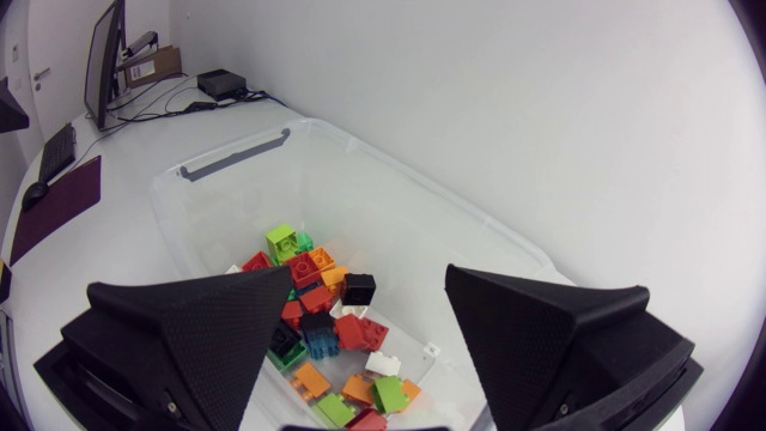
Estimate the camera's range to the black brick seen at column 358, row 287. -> 26.7 centimeters
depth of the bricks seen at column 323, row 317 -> 25.6 centimeters
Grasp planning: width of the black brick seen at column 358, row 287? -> 3.2 centimeters
